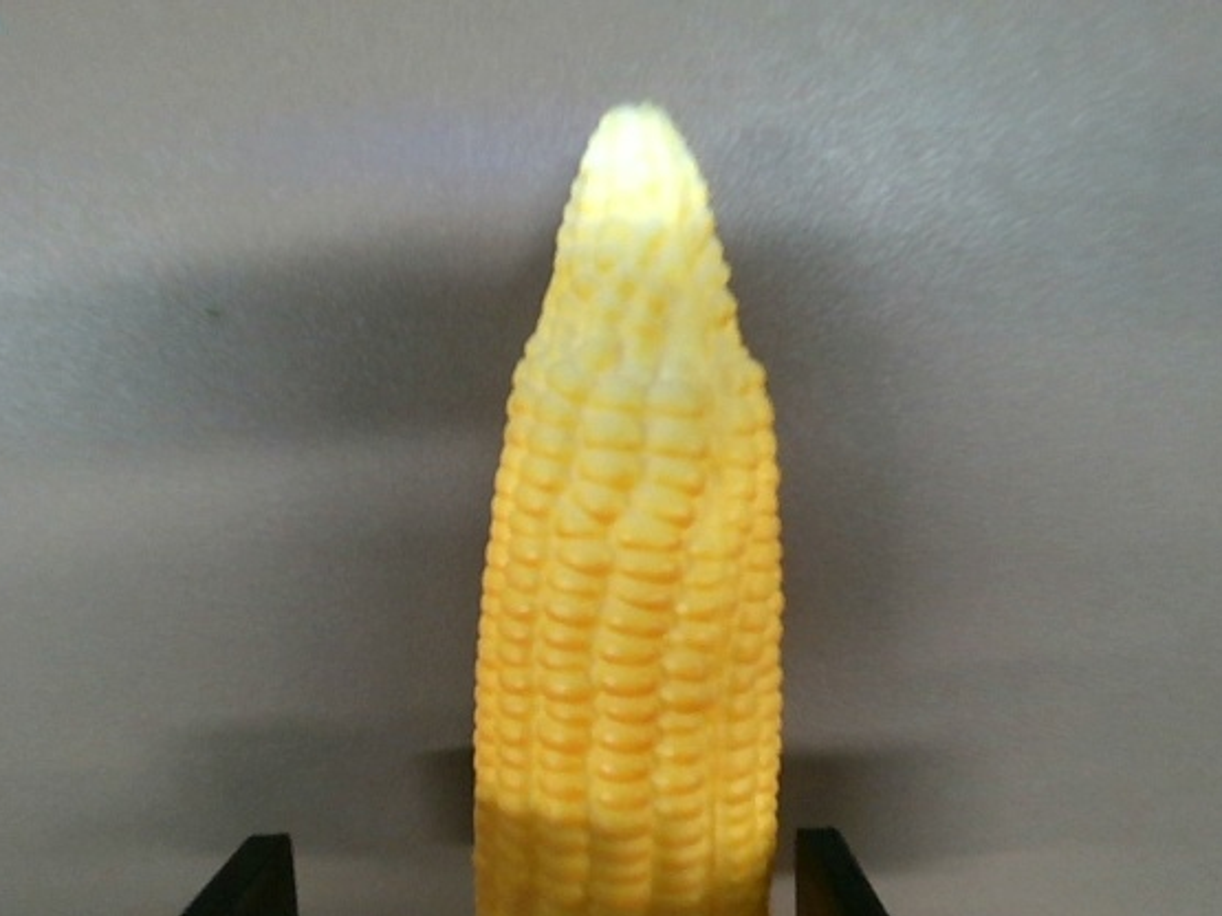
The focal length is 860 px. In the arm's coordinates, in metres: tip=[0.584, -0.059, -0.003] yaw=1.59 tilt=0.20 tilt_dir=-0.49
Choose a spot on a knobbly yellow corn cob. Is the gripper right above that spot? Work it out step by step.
Knobbly yellow corn cob: pixel (630, 589)
Going straight down, the gripper lands at: (548, 842)
Error right in the image ≈ 0.018 m
Error up in the image ≈ 0.064 m
Image right, in the arm's axes = (cos(yaw), sin(yaw)) = (cos(1.59), sin(1.59)) = (-0.019, 1.000)
Image up, in the arm's axes = (-sin(yaw), cos(yaw)) = (-1.000, -0.019)
Move = error right × image right + error up × image up = 0.018 × (-0.019, 1.000) + 0.064 × (-1.000, -0.019) = (-0.064, 0.017) m
New position = tip + move = (0.584, -0.059) + (-0.064, 0.017) = (0.520, -0.042) m
Distance to move = √((-0.064)² + 0.017²) = 0.066 m
Lined up (within 0.02 m)? 0.066 ≥ 0.02, so no
